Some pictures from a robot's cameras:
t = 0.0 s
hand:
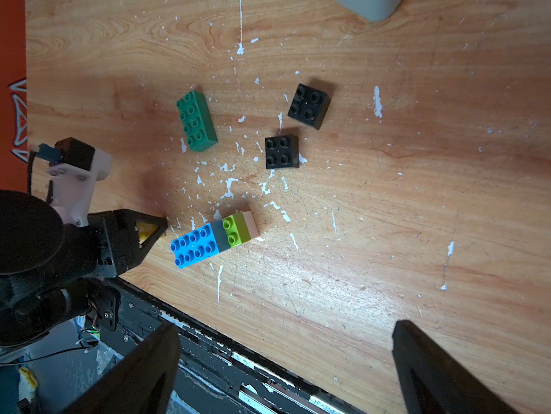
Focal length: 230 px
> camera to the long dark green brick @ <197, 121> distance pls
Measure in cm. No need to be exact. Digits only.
29
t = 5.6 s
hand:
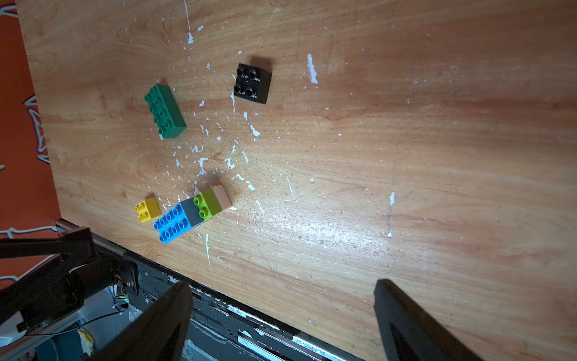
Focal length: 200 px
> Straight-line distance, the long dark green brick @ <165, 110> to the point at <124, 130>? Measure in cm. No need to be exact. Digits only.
15
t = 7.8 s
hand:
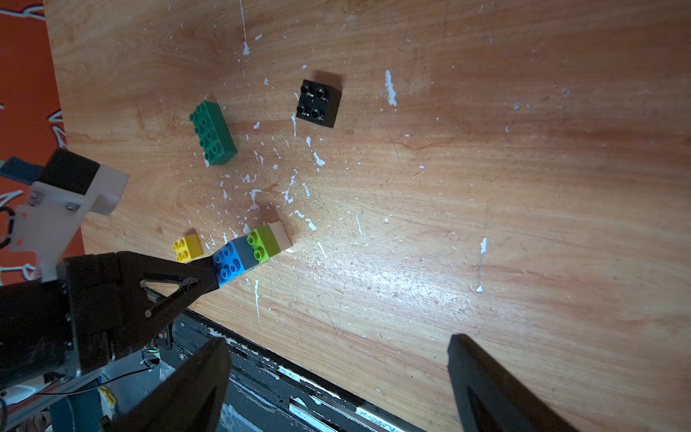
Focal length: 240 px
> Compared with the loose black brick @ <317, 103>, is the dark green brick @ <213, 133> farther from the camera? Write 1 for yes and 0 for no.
1
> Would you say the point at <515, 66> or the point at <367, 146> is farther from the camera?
point at <367, 146>
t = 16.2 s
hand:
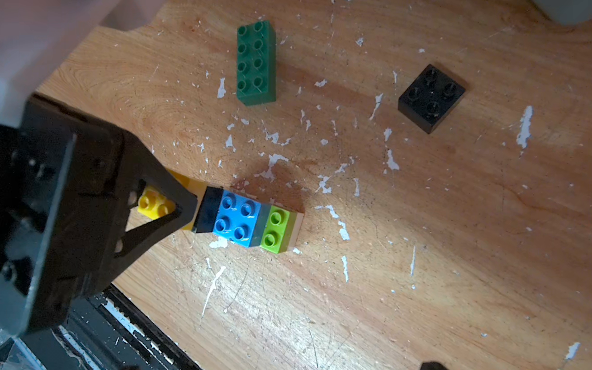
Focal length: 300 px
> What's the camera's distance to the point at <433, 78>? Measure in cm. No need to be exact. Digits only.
23
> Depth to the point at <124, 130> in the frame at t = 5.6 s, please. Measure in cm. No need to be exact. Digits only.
36
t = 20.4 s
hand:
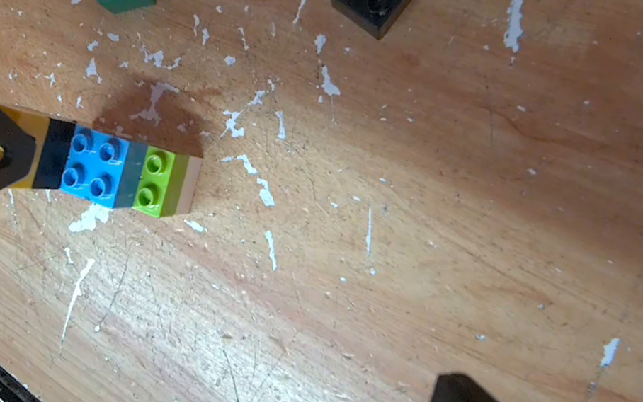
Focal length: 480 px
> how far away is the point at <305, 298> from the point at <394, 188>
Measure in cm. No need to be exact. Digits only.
7
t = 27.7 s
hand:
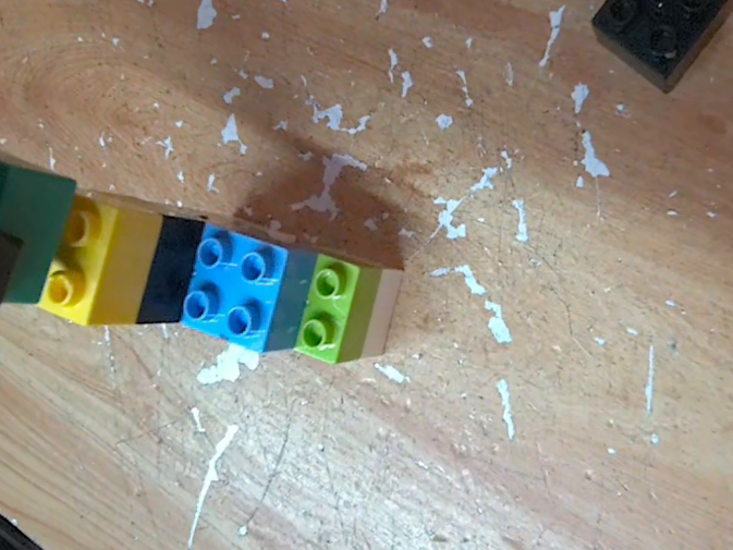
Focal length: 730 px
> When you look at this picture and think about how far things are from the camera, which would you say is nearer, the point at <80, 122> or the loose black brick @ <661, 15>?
loose black brick @ <661, 15>
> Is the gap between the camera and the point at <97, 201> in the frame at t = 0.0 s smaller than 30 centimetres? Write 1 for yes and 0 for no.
0
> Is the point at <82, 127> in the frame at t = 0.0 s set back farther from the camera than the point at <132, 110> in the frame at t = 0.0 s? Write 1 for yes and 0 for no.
1
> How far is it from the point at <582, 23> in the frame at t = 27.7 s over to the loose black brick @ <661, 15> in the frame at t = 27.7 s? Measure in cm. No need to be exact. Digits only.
4
